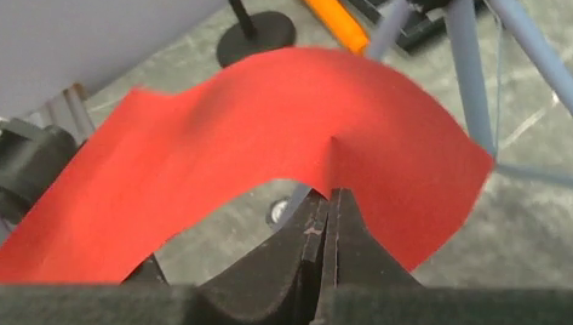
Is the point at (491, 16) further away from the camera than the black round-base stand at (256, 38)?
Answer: Nope.
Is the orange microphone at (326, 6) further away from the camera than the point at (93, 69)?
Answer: Nope.
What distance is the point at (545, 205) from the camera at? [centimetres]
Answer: Approximately 43.4 cm.
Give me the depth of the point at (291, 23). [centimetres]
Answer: Roughly 71.4 cm.
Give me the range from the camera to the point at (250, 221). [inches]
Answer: It's about 21.7 in away.
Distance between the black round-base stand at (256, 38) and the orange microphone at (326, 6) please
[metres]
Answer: Best guess: 0.106 m.
